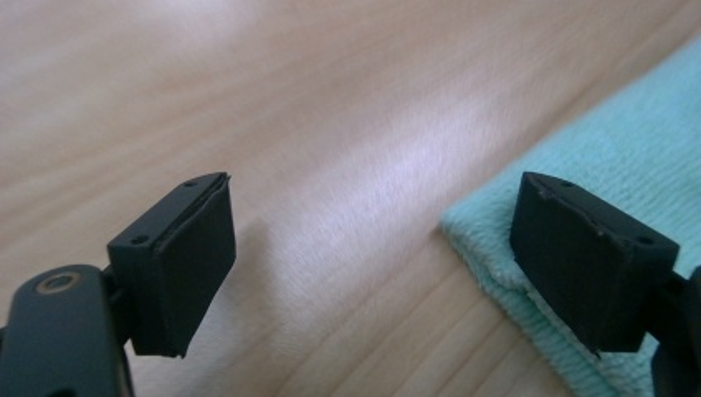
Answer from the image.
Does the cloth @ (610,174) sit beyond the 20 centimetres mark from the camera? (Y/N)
N.
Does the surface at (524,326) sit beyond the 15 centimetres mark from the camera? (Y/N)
N.
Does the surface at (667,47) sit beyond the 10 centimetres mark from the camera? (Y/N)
Y.
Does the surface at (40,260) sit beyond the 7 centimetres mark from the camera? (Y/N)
Y.
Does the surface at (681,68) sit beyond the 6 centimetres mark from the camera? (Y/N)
Y.
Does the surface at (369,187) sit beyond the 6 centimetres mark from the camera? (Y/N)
Y.
